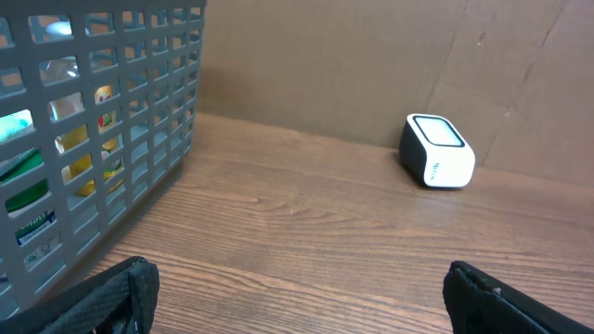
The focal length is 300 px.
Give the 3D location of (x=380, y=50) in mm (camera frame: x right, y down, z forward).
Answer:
(149, -212, 544)

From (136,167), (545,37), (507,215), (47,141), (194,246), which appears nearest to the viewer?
(47,141)

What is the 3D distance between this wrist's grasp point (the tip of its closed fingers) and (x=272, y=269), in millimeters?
228

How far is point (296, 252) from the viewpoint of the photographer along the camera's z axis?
335 mm

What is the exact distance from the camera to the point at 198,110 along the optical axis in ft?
2.195

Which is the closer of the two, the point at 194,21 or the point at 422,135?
the point at 194,21

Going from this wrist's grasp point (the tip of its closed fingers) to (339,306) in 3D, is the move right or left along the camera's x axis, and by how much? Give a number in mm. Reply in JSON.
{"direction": "right", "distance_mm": 40}

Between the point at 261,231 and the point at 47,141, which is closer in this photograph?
the point at 47,141

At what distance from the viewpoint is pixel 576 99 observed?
0.532m

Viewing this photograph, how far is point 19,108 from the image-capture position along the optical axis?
0.158m

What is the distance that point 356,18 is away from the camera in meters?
0.527

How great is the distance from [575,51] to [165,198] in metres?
0.681

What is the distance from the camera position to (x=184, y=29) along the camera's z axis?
31.4cm

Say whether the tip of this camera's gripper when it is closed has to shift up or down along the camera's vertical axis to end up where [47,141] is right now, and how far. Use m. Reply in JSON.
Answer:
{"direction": "up", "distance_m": 0.050}

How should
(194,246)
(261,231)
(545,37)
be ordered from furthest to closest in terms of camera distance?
(545,37) > (261,231) > (194,246)

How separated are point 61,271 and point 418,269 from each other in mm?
334

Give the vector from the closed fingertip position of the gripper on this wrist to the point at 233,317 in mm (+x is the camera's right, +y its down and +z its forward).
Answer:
(-55, 96, 163)

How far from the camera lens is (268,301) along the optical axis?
10.93 inches

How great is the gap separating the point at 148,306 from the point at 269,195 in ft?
1.072

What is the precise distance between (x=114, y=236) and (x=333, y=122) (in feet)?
1.448

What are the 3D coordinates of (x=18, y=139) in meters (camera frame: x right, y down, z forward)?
(-0.152, -0.015, 0.162)

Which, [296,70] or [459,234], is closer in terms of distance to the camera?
[459,234]

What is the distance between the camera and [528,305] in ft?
0.216

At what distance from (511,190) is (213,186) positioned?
1.673ft

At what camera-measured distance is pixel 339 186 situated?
46.9cm

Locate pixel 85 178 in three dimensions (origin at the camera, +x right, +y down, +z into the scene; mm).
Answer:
(-156, 8, 220)

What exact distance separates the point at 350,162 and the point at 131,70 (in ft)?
1.254
